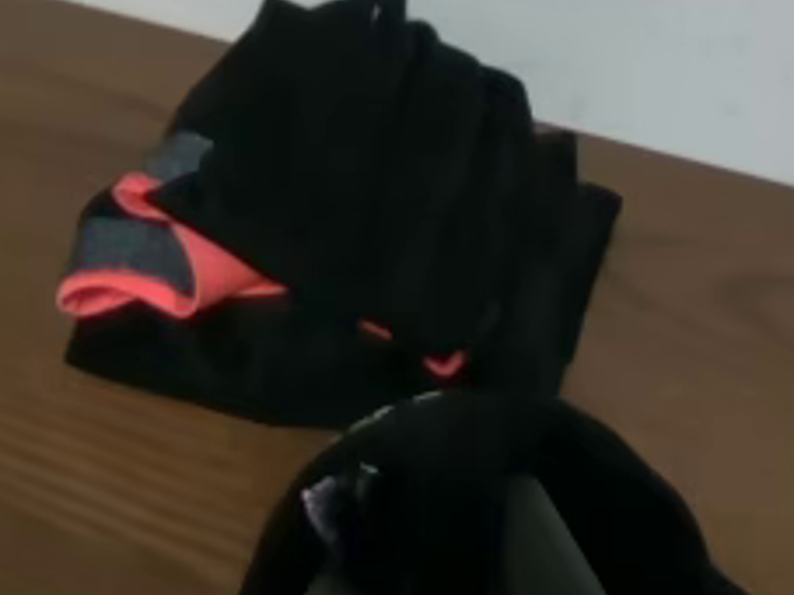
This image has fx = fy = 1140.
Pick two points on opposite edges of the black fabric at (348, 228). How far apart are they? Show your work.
Real span ≈ 20.8 cm
Opposite edges: (200, 160), (578, 336)
Span in the image = √((578 − 200)² + (336 − 160)²) = 417 px
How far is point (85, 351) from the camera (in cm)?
54.7
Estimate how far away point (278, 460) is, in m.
0.526
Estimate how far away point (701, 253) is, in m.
0.648
